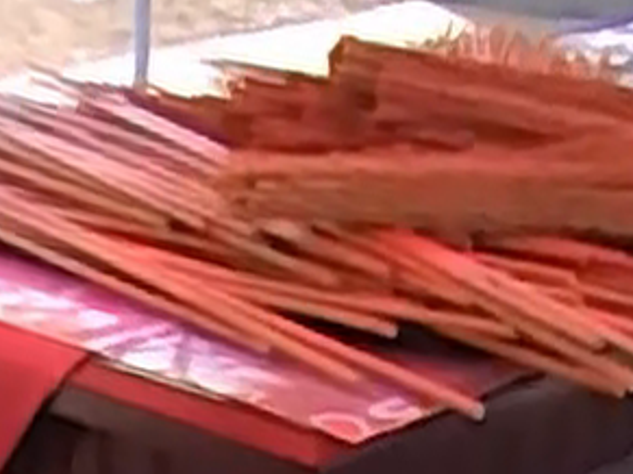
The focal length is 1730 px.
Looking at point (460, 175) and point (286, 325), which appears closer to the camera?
point (286, 325)

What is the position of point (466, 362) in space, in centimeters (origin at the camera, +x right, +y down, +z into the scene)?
(8.2, 6.8, 95.3)

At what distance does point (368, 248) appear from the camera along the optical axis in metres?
1.055

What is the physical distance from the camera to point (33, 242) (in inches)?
46.02

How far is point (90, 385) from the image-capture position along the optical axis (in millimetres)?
970

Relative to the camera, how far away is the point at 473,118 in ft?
3.696

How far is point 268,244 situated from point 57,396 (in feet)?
0.544

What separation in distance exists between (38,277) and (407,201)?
0.256 meters

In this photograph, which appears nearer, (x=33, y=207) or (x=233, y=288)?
(x=233, y=288)

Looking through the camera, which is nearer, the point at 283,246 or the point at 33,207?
the point at 283,246

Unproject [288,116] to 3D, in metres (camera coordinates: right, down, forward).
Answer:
(-0.019, -0.082, 1.181)

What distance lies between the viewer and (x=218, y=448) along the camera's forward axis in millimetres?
905

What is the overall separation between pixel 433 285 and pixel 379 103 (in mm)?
204

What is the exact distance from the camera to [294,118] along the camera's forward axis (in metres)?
1.177

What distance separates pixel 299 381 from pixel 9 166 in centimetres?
41.6

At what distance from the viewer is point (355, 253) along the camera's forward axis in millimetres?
1049

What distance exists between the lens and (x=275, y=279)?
1054 mm

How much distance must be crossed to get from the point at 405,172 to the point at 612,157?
0.469 feet

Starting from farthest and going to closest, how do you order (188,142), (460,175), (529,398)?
1. (188,142)
2. (460,175)
3. (529,398)

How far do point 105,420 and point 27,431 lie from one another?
0.081 meters

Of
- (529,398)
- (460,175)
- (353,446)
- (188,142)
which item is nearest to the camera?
(353,446)

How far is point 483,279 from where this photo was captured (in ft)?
3.224

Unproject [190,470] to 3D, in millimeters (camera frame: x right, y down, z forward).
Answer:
(-69, 128, 944)
